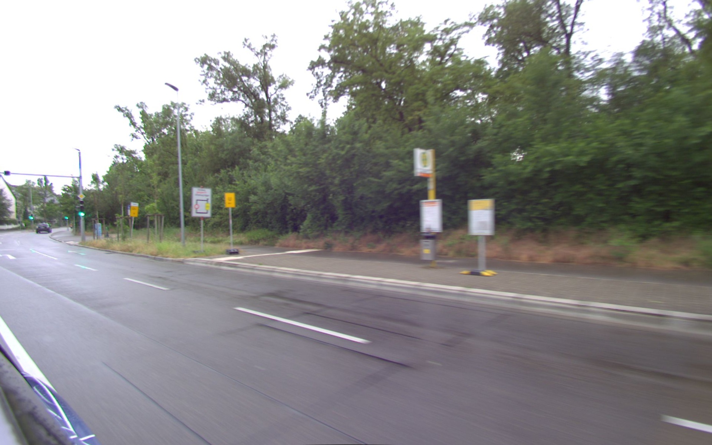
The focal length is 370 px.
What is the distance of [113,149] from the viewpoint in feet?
215

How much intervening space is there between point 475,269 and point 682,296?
4275 millimetres

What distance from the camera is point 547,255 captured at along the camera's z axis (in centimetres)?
1155

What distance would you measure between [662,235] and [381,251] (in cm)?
916

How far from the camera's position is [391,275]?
9094 millimetres

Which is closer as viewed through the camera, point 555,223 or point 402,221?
point 555,223

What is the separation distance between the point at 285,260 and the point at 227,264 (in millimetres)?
2056

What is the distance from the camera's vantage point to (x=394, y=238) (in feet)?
57.0

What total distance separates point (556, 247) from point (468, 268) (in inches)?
117

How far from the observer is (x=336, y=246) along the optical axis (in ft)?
56.6

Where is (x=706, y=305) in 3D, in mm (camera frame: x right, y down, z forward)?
(5285, 1217, 5489)

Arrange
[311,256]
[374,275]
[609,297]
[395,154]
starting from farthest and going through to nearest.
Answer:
[395,154] > [311,256] > [374,275] > [609,297]

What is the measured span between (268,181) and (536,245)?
17.0 meters

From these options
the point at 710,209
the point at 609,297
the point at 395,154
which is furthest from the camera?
the point at 395,154

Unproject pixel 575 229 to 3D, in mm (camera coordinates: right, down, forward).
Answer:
(7667, 283, 12603)

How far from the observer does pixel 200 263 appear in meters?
14.0

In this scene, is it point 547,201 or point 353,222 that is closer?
point 547,201

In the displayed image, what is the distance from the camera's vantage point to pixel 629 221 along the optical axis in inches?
462

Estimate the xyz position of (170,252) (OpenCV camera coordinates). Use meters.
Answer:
(-8.31, 1.40, 17.12)

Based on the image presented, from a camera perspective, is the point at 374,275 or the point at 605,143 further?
the point at 605,143

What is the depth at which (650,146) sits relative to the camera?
34.7 ft

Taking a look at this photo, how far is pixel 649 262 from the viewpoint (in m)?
9.73

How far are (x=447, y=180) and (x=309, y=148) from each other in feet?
20.8
